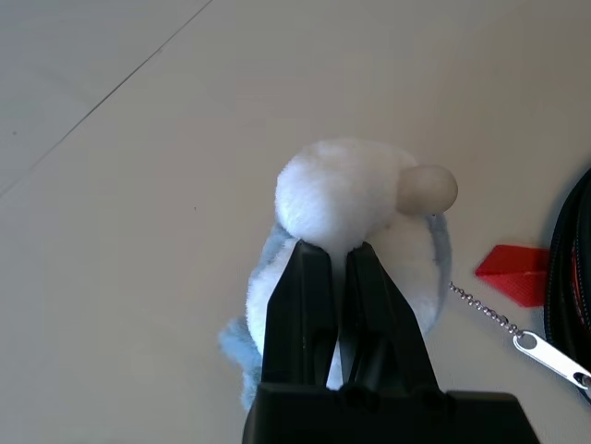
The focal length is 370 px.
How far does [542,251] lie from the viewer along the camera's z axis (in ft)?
0.551

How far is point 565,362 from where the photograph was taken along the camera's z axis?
5.78 inches

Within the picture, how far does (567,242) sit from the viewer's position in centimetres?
16.4

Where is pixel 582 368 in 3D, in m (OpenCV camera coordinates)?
(0.114, 0.057, 0.143)

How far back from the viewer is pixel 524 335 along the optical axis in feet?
0.521

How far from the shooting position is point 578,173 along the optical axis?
17.8 centimetres

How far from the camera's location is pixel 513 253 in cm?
17.1

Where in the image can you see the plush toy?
[338, 180]

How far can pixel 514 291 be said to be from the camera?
166 millimetres

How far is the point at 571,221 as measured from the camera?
6.55 inches
